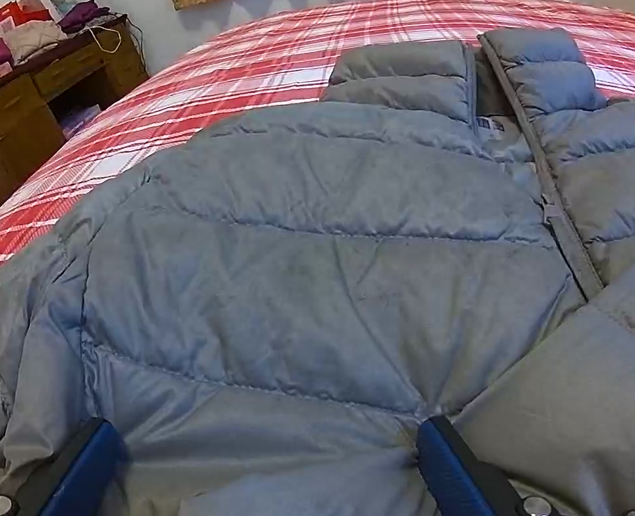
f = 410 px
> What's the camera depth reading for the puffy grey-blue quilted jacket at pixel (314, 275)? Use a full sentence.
The z-distance from the camera to the puffy grey-blue quilted jacket at pixel (314, 275) is 12.0 cm.
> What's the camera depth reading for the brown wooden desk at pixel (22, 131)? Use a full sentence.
The z-distance from the camera to the brown wooden desk at pixel (22, 131) is 122.8 cm.
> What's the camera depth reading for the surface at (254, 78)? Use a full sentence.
The z-distance from the camera to the surface at (254, 78) is 45.0 cm.
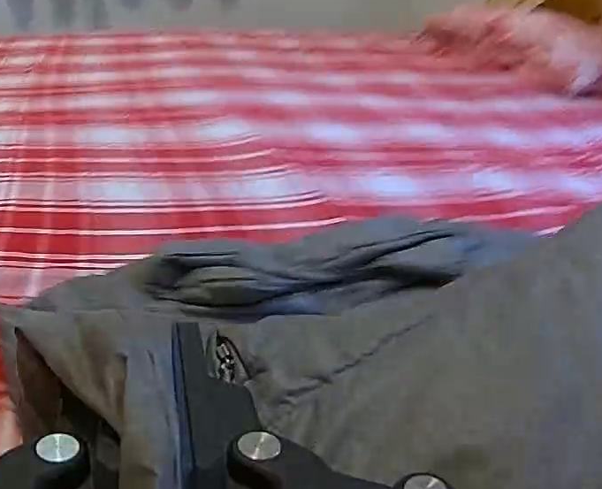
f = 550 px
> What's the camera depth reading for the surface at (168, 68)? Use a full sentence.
The z-distance from the camera to the surface at (168, 68) is 106.0 cm.
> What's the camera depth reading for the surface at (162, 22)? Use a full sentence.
The z-distance from the camera to the surface at (162, 22) is 219.4 cm.
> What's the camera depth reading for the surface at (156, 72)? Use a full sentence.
The z-distance from the camera to the surface at (156, 72) is 101.1 cm.
